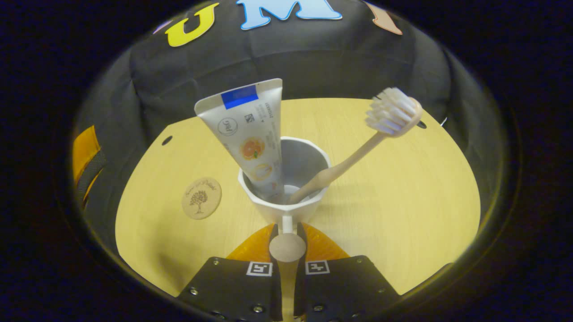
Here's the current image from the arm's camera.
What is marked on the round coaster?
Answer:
A tree design
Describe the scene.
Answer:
A fisheye view shows a light wooden tabletop with a white cup holding a tube and a brush with pale bristles. A round disc lies to the left, and a gripper with black and orange parts reaches in from the bottom. Behind the table is dark fabric with large colorful letters above it.
Need the closer of the silvery toothpaste at pixel (248, 134) and the round cork-like coaster at pixel (201, 204) to the camera.
Answer:
silvery toothpaste
When you look at this picture and think about how far things are from the camera, which would you say is nearer, the beige toothbrush at pixel (361, 152) or the pale wood desktop at pixel (403, 214)?
Answer:
beige toothbrush
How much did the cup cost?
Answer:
I can't tell the cup's price from this photo.
